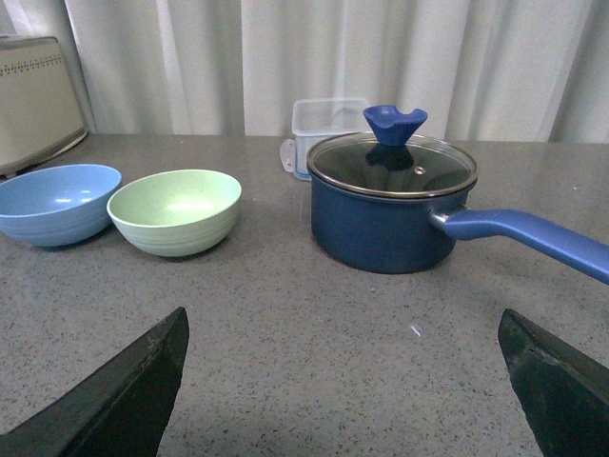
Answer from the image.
* **the green bowl @ [176, 213] forward offset from the jaw tips along the approach axis:** 0.317 meters.
* **the green bowl @ [176, 213] horizontal side vs hand:** Left.
